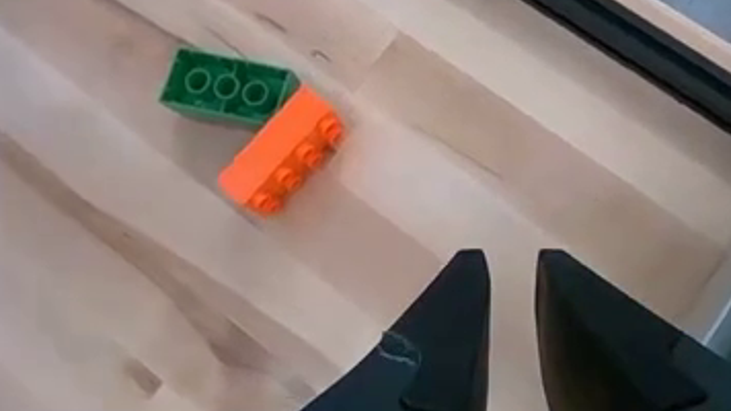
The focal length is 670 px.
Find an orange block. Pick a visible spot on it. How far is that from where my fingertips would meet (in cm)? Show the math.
Where the fingertips would meet: at (526, 282), depth ≈ 10.9 cm
Orange block: at (288, 151), depth ≈ 32.4 cm
Ahead = object depth − fingertip depth = 32.4 − 10.9 = 21.5 cm
Right of the fingertips ≈ -9.4 cm
Down from the fingertips ≈ -2.7 cm
Total distance = √(ahead² + right² + down²) = √(21.5² + (-9.4)² + (-2.7)²) = 23.6 cm
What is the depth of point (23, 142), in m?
0.366
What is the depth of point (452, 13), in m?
0.370
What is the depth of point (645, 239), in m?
0.336
